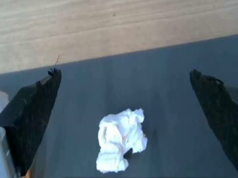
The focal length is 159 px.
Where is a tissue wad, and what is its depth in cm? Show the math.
Location: (121, 140)
Edge pixels: (98, 141), (147, 140)
Size in pixels = √((147 - 98)² + (141 - 140)²) = 49 px
Physical size ≈ 4.8 cm
Depth = focal length · physical size / size in pixels = 159 · 4.8 / 49 = 15.6 cm
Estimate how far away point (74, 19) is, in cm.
23.5
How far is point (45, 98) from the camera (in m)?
0.098
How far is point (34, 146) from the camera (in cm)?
8.4
